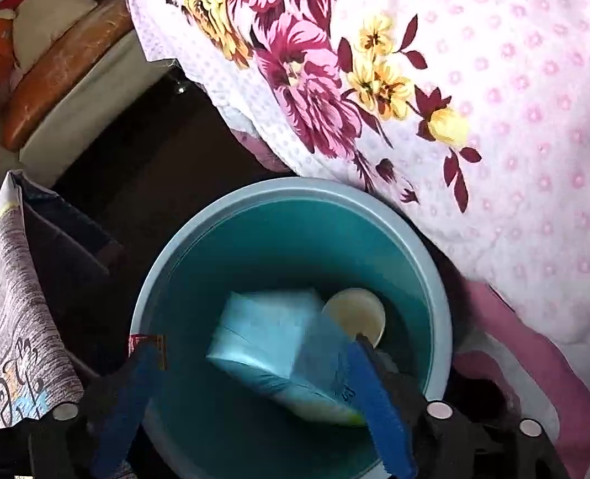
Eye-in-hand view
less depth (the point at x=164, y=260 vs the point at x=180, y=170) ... the point at x=164, y=260
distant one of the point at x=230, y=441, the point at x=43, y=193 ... the point at x=43, y=193
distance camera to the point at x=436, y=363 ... 17.0cm
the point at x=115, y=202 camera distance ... 101.9cm
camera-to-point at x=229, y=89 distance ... 37.0cm
